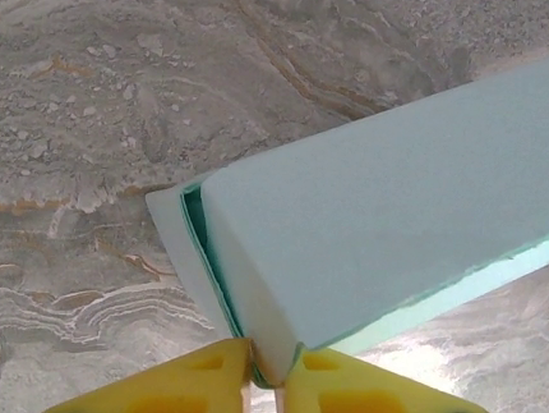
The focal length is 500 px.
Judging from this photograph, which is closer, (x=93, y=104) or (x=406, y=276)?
(x=406, y=276)

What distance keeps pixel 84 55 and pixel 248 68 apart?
6.3 cm

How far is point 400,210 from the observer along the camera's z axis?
9.4 centimetres

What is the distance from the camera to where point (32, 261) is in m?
0.176

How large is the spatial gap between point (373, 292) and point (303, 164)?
29mm

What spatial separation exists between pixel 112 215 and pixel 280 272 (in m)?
0.114

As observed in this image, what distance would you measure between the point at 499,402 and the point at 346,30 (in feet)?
0.590

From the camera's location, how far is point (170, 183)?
190mm

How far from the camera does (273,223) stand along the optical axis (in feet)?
0.304

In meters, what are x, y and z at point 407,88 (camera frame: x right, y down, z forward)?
(0.059, -0.052, 0.220)

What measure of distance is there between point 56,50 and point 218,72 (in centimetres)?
6.1

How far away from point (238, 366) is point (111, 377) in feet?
0.407

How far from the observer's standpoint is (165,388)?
0.236 feet

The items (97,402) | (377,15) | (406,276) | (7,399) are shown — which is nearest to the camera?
(97,402)

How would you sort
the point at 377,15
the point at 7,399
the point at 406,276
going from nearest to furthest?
the point at 406,276
the point at 7,399
the point at 377,15

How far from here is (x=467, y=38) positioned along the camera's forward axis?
0.753 feet

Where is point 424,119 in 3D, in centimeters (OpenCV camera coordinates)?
(3.2, -1.8, 10.7)

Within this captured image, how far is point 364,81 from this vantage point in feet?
0.702

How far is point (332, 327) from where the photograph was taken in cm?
8.4

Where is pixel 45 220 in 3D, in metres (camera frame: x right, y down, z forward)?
(-0.082, 0.005, 0.177)

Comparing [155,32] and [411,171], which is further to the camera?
[155,32]

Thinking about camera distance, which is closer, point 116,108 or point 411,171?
point 411,171

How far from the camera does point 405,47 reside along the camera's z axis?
0.220 metres
